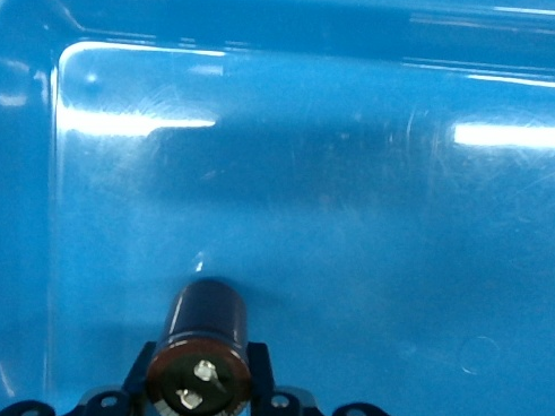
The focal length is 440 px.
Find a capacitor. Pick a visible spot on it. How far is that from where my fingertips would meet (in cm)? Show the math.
Where the fingertips would meet: pixel (204, 384), depth ≈ 16.4 cm
Capacitor: pixel (199, 374), depth ≈ 12.3 cm
Ahead = object depth − fingertip depth = 12.3 − 16.4 = -4.1 cm
Right of the fingertips ≈ 0.1 cm
Down from the fingertips ≈ -1.8 cm
Straight-line distance = √(ahead² + right² + down²) = √((-4.1)² + 0.1² + (-1.8)²) = 4.5 cm
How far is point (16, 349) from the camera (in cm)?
15.9
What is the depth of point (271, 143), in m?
0.162
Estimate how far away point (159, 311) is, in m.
0.173
